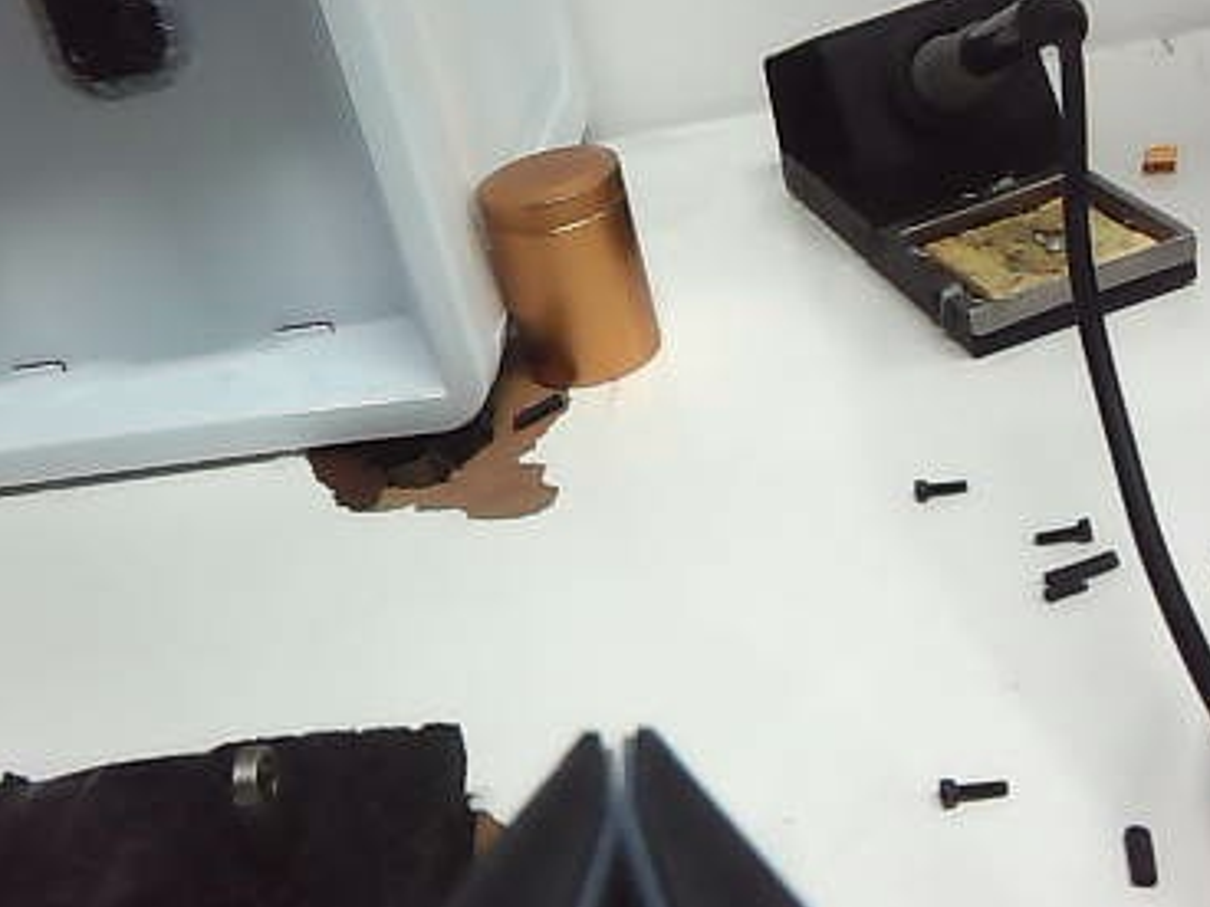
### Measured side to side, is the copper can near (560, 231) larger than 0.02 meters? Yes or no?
yes

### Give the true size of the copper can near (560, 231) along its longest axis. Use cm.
7.5

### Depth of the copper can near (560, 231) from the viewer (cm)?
45.2

